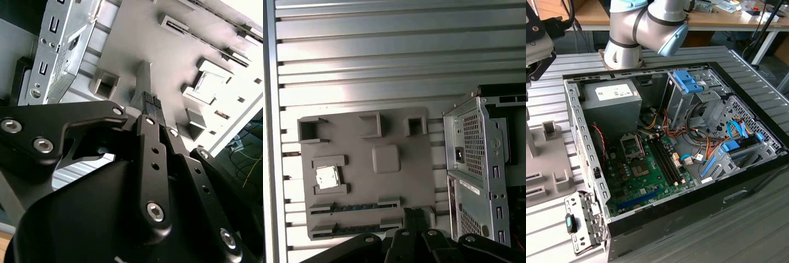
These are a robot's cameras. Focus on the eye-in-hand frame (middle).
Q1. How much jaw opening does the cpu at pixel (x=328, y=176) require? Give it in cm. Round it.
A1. Probably around 4 cm.

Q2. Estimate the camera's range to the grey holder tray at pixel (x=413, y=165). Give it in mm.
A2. I'd say 368 mm.

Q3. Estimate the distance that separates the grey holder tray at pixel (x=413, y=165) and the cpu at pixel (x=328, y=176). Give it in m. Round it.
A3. About 0.14 m.

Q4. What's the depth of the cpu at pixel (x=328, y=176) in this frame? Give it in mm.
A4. It's roughly 352 mm from the lens.

